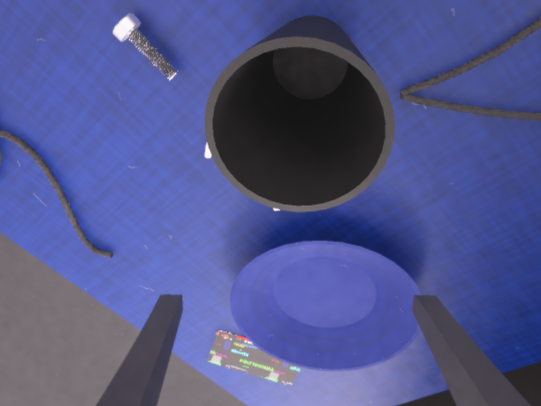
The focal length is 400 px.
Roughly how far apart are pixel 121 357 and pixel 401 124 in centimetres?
225.0

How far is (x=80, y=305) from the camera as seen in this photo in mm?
1916

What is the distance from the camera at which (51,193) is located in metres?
0.297

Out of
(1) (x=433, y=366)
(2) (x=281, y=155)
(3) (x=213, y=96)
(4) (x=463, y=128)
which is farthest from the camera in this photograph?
(1) (x=433, y=366)

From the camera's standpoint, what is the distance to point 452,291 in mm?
299

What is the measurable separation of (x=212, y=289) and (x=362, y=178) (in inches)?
8.67

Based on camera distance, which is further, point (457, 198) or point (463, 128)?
point (457, 198)

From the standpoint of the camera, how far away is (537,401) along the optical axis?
19.37 inches

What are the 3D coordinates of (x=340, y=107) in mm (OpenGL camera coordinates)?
(35, 49, -200)

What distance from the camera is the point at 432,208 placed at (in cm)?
26.0

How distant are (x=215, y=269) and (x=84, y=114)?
0.149 metres

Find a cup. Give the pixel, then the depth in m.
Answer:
(300, 119), 0.207 m

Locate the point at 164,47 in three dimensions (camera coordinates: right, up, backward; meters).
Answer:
(-0.060, 0.088, -0.222)

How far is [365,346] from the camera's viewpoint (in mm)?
326

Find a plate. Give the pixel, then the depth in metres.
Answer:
[325,305], 0.321 metres

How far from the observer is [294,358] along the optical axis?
1.109 feet

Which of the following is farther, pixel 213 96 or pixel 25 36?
pixel 25 36

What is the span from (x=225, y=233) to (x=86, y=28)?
0.522 ft

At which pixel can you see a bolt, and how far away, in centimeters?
[135, 35], 21.0 centimeters

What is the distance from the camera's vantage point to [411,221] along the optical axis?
0.878 ft

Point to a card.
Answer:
(249,359)
